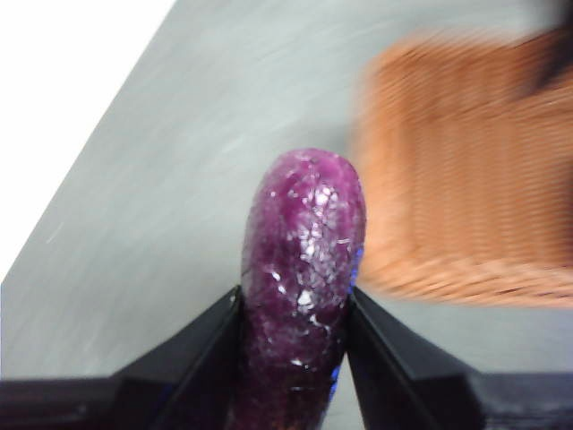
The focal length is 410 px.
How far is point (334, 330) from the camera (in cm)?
10.7
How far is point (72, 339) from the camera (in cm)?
52.9
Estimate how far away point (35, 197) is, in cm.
62.3
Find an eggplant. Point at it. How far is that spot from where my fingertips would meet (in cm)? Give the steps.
Where the fingertips would meet: pixel (293, 297), depth ≈ 13.3 cm
Eggplant: pixel (303, 260), depth ≈ 10.1 cm
Forward = object depth − fingertip depth = 10.1 − 13.3 = -3.2 cm
Right of the fingertips ≈ 0.3 cm
Down from the fingertips ≈ -1.6 cm
Distance = √(forward² + right² + down²) = √((-3.2)² + 0.3² + (-1.6)²) = 3.6 cm
